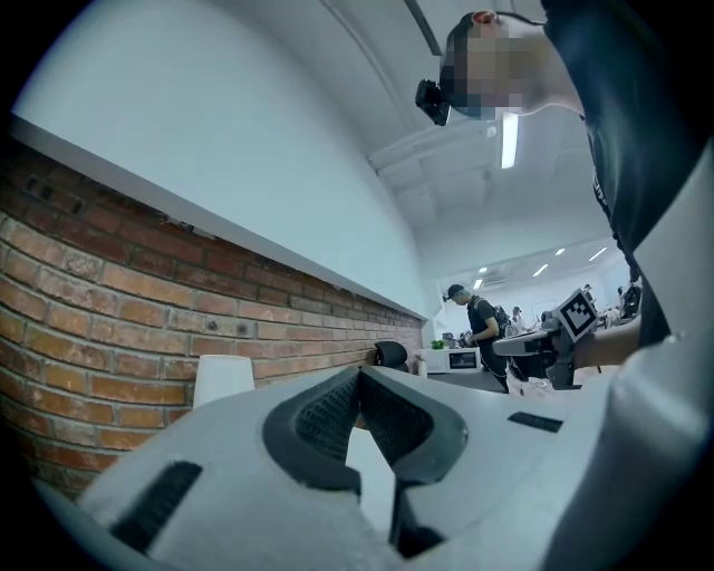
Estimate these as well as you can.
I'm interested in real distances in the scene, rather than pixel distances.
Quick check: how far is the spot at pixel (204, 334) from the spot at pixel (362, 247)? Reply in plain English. Just about 0.788 m.
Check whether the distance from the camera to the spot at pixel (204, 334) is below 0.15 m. Nope
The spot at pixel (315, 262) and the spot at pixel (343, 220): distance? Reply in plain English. My estimate is 0.336 m.
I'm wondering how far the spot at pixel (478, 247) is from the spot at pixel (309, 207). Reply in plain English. Straight line: 2.791 m.
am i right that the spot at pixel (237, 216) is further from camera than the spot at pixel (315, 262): Nope
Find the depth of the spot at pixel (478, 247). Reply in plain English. It's about 2.341 m away.
